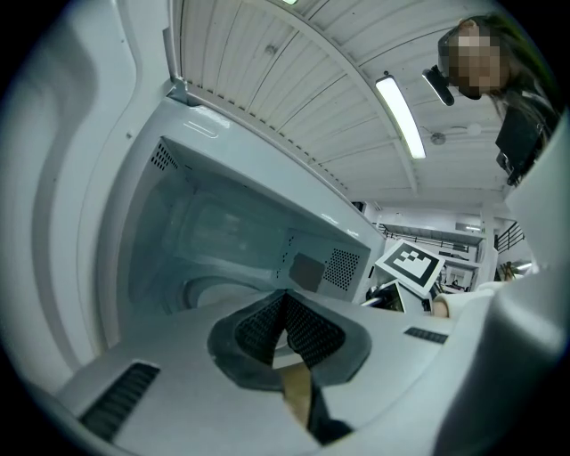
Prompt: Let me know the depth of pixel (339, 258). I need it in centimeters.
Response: 22.6 cm.

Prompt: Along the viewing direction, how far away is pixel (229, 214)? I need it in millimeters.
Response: 316 mm.

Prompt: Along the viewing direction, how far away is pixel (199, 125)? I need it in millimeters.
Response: 64 mm.

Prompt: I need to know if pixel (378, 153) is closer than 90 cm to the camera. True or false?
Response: False.

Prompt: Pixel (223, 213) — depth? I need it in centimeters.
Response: 31.0 cm.

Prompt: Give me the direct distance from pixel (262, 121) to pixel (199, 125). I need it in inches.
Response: 127.9 in.

